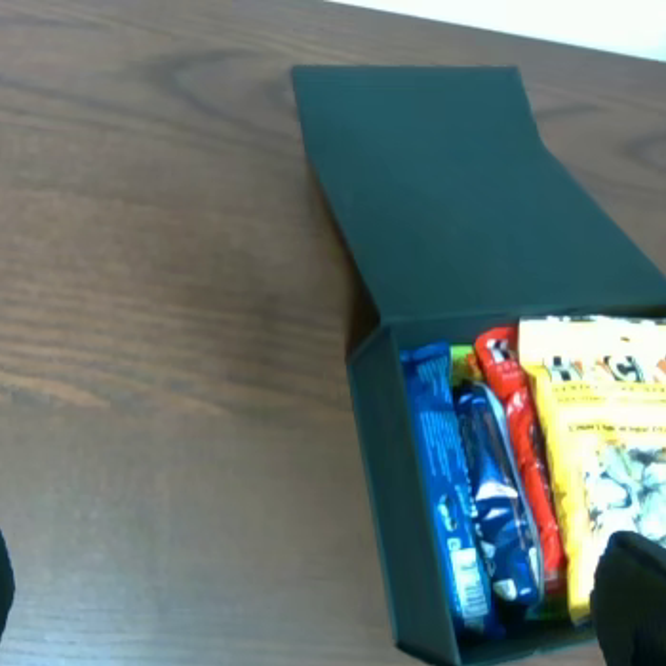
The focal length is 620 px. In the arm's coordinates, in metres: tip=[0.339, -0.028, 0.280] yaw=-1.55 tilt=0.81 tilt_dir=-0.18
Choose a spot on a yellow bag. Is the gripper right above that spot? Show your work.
Yellow bag: pixel (621, 370)
Spot straight below the gripper: (196, 557)
Gap right in the image ~ 0.237 m
Gap up in the image ~ 0.105 m
Image right, in the arm's axes = (cos(yaw), sin(yaw)) = (cos(-1.55), sin(-1.55)) = (0.021, -1.000)
Image up, in the arm's axes = (-sin(yaw), cos(yaw)) = (1.000, 0.021)
Move = gap right * image right + gap up * image up = 0.237 * (0.021, -1.000) + 0.105 * (1.000, 0.021) = (0.110, -0.235) m
Target = tip + move = (0.339, -0.028) + (0.110, -0.235) = (0.449, -0.263) m
Distance to move = sqrt(0.110**2 + (-0.235)**2) = 0.259 m
Lined up (within 0.02 m)? 0.259 >= 0.02, so no
